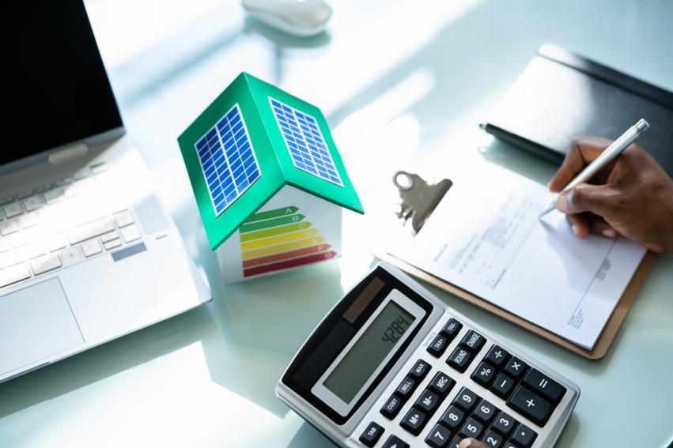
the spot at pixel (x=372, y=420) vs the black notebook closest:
The spot at pixel (x=372, y=420).
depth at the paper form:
99.7cm.
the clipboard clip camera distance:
102.3cm.
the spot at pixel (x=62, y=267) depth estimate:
94.0cm.
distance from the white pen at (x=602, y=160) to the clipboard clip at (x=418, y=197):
16.7cm.
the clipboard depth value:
102.1cm.
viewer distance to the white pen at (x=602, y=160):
98.6cm.
